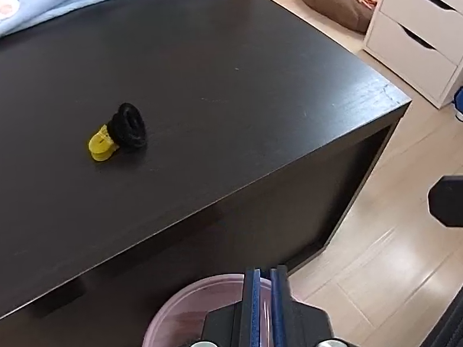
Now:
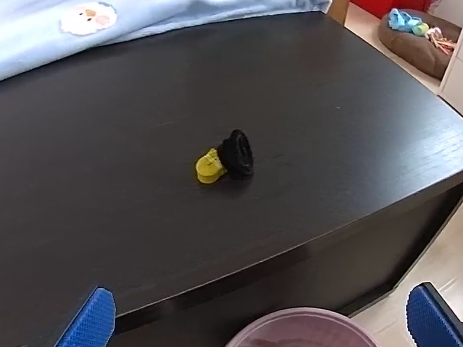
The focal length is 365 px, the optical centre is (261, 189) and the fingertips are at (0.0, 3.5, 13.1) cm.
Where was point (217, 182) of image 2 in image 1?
[111, 158]
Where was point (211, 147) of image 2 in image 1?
[103, 124]
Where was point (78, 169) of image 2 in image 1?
out of view
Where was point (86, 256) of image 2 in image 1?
out of view
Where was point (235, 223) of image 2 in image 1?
[130, 198]
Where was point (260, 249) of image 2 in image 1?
[157, 221]
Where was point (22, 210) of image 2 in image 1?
out of view
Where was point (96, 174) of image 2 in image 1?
[2, 165]
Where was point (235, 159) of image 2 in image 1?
[124, 134]
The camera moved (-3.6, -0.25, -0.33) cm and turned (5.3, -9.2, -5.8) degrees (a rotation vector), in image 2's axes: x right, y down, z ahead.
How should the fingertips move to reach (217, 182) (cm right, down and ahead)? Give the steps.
Match in image 1: (111, 158)
Lens distortion: too large to triangulate
Estimated depth ≈ 30.2 cm
Right of the camera = (x - centre x) × depth / focal length = (217 - 261) × 30.2 / 365 = -3.6 cm
Down from the camera = (y - centre y) × depth / focal length = (182 - 189) × 30.2 / 365 = -0.6 cm
Offset = (right, down, depth) - fingertips = (-3.6, -0.6, 30.2) - (0.0, 3.5, 13.1) = (-3.6, -4.1, 17.1) cm
If I closed now, would that point be between the fingertips? no
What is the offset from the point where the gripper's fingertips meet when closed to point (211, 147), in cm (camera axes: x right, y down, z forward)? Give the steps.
Match in image 1: (103, 124)
Lens distortion: too large to triangulate
Estimated depth ≈ 33.0 cm
Right of the camera = (x - centre x) × depth / focal length = (211 - 261) × 33.0 / 365 = -4.5 cm
Down from the camera = (y - centre y) × depth / focal length = (147 - 189) × 33.0 / 365 = -3.8 cm
Offset = (right, down, depth) - fingertips = (-4.5, -3.8, 33.0) - (0.0, 3.5, 13.1) = (-4.5, -7.3, 19.9) cm
If I closed now, would that point be between the fingertips? no
